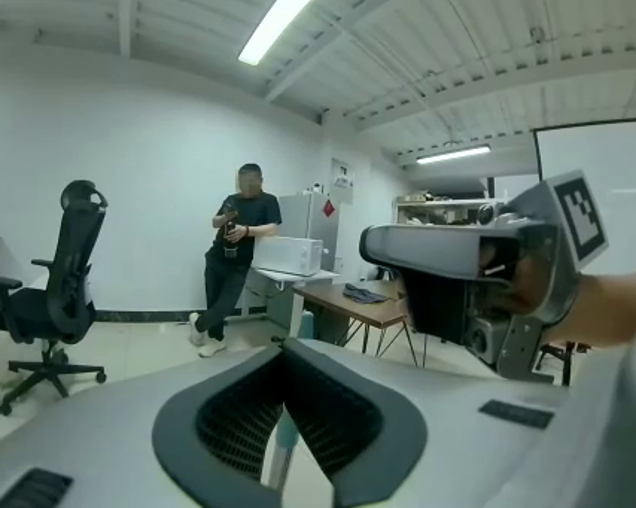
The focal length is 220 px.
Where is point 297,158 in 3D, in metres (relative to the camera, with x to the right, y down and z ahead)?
(-0.245, -1.224, 2.710)

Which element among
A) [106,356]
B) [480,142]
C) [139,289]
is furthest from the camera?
[480,142]

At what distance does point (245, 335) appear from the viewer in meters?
2.064

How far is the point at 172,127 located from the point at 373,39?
6.858 feet

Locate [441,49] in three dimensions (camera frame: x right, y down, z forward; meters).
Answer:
(1.267, -1.868, 1.544)

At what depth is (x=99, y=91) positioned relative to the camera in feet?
3.747

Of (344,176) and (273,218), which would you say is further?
(344,176)

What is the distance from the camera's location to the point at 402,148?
4011 mm

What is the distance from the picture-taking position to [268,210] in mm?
1644

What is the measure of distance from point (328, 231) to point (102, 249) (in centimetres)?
228.4

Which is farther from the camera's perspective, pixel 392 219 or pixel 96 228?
pixel 392 219

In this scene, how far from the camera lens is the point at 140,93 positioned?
1.413m

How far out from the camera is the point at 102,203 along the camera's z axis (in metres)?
0.774

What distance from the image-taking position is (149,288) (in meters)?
1.782

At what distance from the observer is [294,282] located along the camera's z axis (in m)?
1.484

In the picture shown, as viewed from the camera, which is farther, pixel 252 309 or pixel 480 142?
pixel 480 142

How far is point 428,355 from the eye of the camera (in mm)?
2132

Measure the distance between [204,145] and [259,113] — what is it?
0.815 metres

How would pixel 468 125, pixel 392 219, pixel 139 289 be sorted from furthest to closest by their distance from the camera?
pixel 392 219 → pixel 468 125 → pixel 139 289

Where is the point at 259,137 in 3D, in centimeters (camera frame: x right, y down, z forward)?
(-64.7, -135.5, 233.3)

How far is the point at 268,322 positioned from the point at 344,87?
2985 mm

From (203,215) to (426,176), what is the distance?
4396 mm

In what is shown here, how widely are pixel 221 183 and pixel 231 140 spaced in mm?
508
